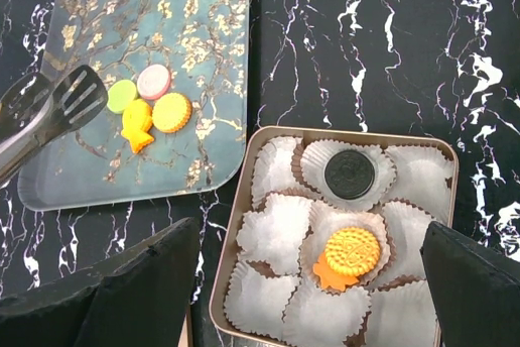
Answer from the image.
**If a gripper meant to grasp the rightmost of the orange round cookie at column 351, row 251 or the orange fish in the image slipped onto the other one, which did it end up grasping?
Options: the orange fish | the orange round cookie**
the orange fish

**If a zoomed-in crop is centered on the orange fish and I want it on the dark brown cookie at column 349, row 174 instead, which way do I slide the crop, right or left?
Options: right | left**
right

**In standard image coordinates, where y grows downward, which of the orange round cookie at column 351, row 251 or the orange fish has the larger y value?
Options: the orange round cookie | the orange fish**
the orange round cookie

